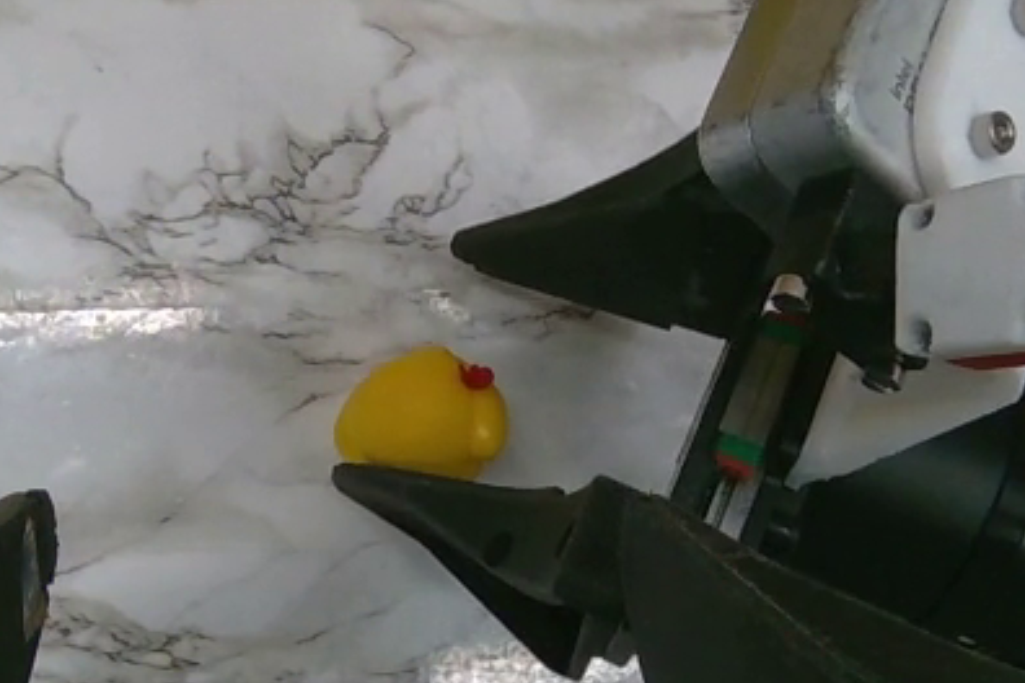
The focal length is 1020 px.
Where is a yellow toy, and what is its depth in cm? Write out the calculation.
Location: (430, 410)
Edge pixels: (347, 397), (506, 421)
Apparent size = √((506 − 347)² + (421 − 397)²) = 161 px
Real size ≈ 4.2 cm
Depth = focal length × real size / apparent size = 1020 × 4.2 / 161 = 26.6 cm
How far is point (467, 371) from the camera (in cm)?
24.8
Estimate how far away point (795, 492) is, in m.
0.173
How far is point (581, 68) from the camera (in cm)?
31.7
